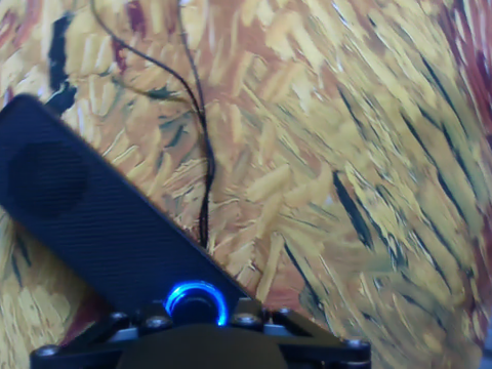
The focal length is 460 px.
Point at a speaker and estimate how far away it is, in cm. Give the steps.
Position in the image: (58, 189)
Edges: (68, 264), (136, 189)
Size in the image = √((136 − 68)² + (264 − 189)²) = 101 px
Real size ≈ 5.6 cm
Depth = focal length × real size / size in the image = 460 × 5.6 / 101 = 25.5 cm
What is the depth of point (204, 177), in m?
0.328
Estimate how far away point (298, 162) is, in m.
0.339
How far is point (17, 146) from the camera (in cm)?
25.7
